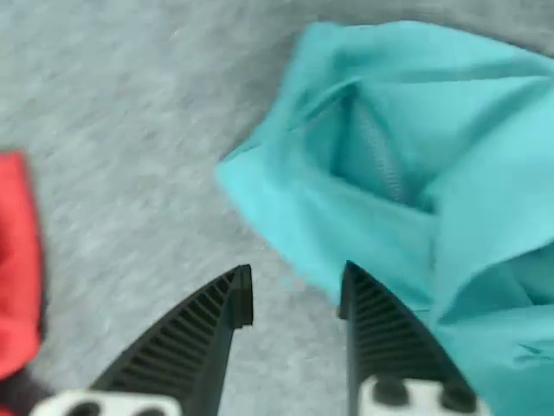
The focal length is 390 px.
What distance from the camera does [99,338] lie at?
238 millimetres

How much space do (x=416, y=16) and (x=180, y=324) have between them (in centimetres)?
18.7

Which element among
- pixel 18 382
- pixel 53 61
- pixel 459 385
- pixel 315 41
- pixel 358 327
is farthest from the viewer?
pixel 18 382

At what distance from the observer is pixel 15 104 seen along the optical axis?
0.729 feet

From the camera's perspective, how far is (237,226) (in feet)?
0.730

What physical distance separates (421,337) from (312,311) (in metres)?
0.137

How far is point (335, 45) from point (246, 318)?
0.133m

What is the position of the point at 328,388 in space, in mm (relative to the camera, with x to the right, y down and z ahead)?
(32, 107, 233)

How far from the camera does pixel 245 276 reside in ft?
0.410

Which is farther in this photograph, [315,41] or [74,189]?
[74,189]

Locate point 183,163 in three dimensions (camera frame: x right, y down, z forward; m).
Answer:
(-0.052, -0.026, 0.220)

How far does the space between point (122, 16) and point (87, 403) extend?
202 mm

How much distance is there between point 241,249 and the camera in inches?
8.83

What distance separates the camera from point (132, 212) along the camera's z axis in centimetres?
22.6

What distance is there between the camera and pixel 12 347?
22.4 cm

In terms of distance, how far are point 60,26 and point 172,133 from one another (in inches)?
3.29

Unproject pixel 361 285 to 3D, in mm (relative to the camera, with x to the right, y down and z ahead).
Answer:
(26, 23, 117)

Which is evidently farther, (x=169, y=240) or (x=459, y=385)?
(x=169, y=240)

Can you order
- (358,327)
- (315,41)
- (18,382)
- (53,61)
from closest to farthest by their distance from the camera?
1. (358,327)
2. (315,41)
3. (53,61)
4. (18,382)

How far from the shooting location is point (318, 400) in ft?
0.770

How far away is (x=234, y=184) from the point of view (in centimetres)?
20.4

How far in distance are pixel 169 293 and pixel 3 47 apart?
16.7 cm
